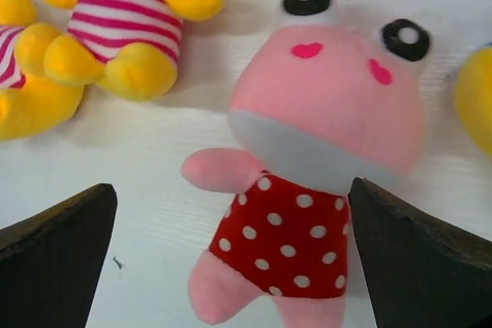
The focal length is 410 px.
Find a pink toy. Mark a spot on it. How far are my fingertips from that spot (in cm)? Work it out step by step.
Where the fingertips would meet: at (231, 190), depth ≈ 14.9 cm
Pink toy: at (325, 114), depth ≈ 18.9 cm
Ahead = object depth - fingertip depth = 18.9 - 14.9 = 4.0 cm
Right of the fingertips ≈ 4.2 cm
Down from the fingertips ≈ -3.0 cm
Straight-line distance = √(ahead² + right² + down²) = √(4.0² + 4.2² + (-3.0)²) = 6.5 cm
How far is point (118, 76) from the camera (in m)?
0.258
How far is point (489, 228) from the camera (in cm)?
24.4
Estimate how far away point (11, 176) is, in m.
0.394
